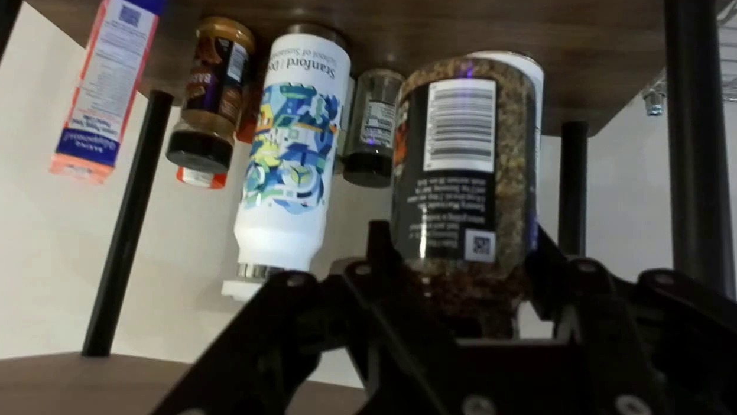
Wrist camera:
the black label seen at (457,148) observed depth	13.9 centimeters.
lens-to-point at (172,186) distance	69.4 centimeters.
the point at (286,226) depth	35.0 centimeters.
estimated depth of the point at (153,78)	54.5 centimeters.
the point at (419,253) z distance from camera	13.5 centimeters.
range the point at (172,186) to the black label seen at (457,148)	65.0 centimeters.
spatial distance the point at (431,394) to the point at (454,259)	6.2 centimeters.
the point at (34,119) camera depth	72.9 centimeters.
